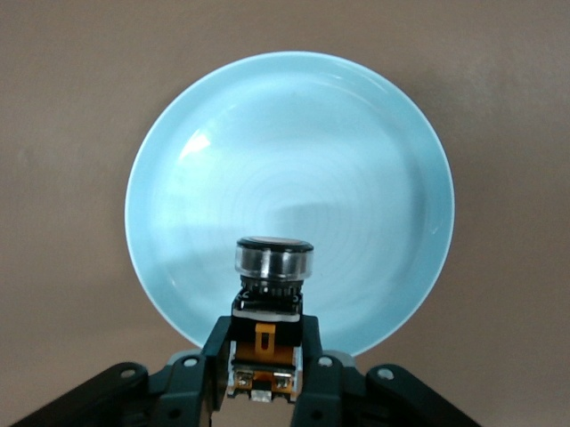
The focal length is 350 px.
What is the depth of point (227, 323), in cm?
15.1
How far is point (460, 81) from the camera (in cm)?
20.0
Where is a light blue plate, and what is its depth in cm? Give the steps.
Position in the image: (301, 146)
Opposite edges: (127, 191), (453, 210)
Apparent span = √((453 - 127)² + (210 - 191)²) = 327 px
Actual span ≈ 18.4 cm
Depth = focal length × actual span / apparent span = 350 × 18.4 / 327 = 19.7 cm
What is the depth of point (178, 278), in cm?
20.8
